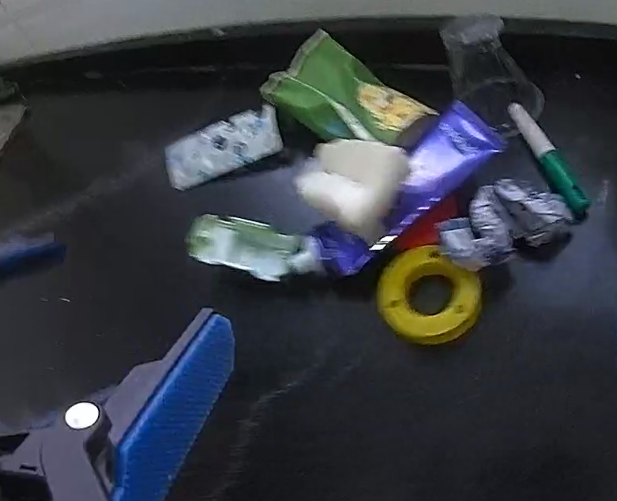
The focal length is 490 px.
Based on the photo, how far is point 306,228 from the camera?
34.3 cm

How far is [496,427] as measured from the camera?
23.6cm

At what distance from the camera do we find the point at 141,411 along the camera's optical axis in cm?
8.6

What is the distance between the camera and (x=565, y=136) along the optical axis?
295 mm

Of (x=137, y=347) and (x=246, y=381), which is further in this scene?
(x=137, y=347)

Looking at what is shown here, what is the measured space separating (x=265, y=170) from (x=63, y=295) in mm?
229

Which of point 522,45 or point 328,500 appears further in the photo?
point 522,45

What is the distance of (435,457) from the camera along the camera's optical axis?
243 mm

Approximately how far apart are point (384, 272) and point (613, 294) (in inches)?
5.59

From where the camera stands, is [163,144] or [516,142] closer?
[516,142]

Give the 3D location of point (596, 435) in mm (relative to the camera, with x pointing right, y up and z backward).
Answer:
(144, -105, -211)

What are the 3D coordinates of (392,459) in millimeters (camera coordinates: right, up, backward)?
(40, -118, -252)

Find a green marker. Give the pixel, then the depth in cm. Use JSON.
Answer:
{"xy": [554, 166], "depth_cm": 27.5}

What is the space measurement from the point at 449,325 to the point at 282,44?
0.981 feet

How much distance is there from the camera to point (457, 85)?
29.4 cm

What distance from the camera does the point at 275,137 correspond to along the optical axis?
371 millimetres

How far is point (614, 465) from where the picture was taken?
200 mm

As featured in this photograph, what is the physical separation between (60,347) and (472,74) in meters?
0.399

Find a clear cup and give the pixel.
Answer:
(490,71)

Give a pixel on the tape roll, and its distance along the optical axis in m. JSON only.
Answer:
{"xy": [429, 294], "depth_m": 0.285}
